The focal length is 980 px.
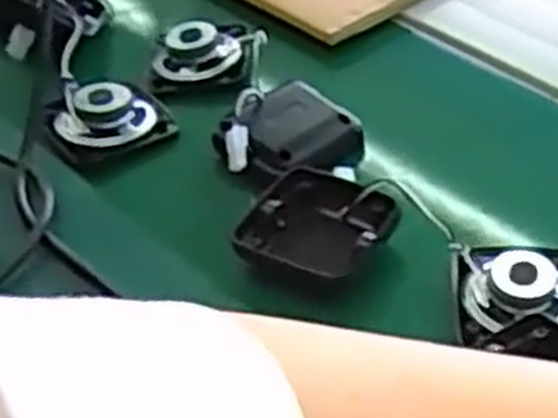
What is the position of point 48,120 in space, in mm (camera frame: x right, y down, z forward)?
(-137, -55, 661)

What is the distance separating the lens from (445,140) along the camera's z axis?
2.068ft

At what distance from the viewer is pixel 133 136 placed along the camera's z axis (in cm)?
65.5

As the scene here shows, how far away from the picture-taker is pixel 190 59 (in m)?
0.70

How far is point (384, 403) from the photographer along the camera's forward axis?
20.6 centimetres

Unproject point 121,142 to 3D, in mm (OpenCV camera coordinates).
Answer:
(-93, -42, 656)

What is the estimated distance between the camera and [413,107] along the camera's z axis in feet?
2.11

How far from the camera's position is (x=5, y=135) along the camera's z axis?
65.5 cm

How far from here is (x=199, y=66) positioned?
694mm

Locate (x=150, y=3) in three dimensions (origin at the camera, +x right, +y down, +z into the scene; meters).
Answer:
(-0.097, -0.164, 0.829)

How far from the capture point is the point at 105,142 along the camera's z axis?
25.73 inches

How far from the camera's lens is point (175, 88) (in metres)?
0.69
